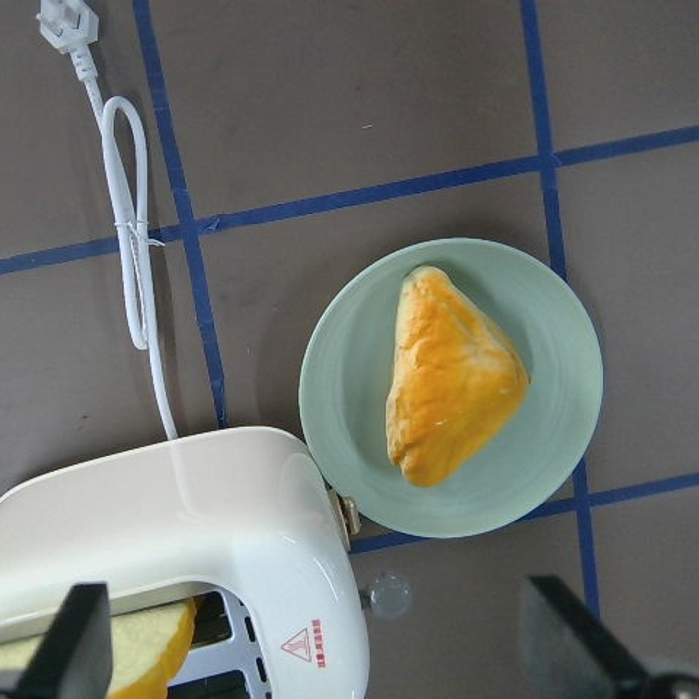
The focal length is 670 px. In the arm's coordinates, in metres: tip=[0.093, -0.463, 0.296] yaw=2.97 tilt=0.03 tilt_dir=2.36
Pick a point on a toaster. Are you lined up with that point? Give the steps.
Toaster: pixel (223, 517)
Going straight down, the gripper lands at: (269, 387)
Offset right in the picture ≈ -0.028 m
Offset up in the picture ≈ -0.039 m
Picture right, in the arm's axes = (cos(yaw), sin(yaw)) = (cos(2.97), sin(2.97)) = (-0.985, 0.171)
Picture up, in the arm's axes = (-sin(yaw), cos(yaw)) = (-0.171, -0.985)
Move = offset right * picture right + offset up * picture up = -0.028 * (-0.985, 0.171) + (-0.039) * (-0.171, -0.985) = (0.034, 0.034) m
Goal = tip + move = (0.093, -0.463) + (0.034, 0.034) = (0.127, -0.429) m
Distance to move = sqrt(0.034^2 + 0.034^2) = 0.048 m
Lined up (within 0.02 m)? 0.048 >= 0.02, so no
